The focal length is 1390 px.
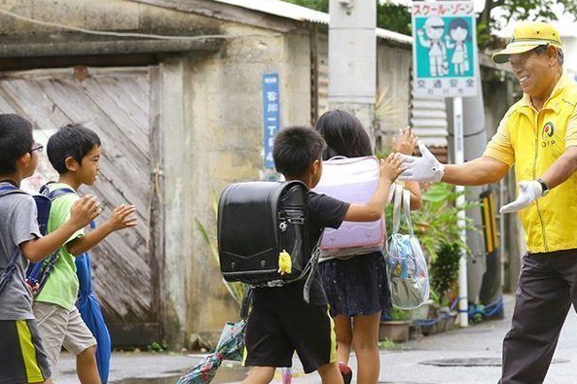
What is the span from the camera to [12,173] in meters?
6.58

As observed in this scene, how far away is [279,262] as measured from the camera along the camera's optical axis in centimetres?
644

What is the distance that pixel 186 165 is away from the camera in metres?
12.7

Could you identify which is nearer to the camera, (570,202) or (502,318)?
(570,202)

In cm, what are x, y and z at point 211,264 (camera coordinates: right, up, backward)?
(-70, -66, -1266)

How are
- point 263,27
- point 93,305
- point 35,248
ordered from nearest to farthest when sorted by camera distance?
1. point 35,248
2. point 93,305
3. point 263,27

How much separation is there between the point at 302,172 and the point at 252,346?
88 centimetres

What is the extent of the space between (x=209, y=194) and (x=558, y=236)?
636 centimetres

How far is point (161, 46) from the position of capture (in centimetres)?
1250

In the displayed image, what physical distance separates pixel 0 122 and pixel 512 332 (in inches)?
107

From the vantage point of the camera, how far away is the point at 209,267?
41.6 ft

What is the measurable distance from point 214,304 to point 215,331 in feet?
0.78

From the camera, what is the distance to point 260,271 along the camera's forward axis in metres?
6.48

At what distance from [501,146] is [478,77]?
308 inches

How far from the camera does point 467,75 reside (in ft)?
45.5

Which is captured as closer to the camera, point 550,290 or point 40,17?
point 550,290

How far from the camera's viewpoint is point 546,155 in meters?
6.64

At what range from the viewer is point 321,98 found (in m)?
13.1

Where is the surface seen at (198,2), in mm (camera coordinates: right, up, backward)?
(-814, 1708, -12535)

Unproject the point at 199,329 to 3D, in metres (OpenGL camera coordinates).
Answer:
(-0.81, -1.25, -12.71)

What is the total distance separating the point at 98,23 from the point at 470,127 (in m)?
4.60

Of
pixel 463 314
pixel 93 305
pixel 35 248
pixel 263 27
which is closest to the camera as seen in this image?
pixel 35 248
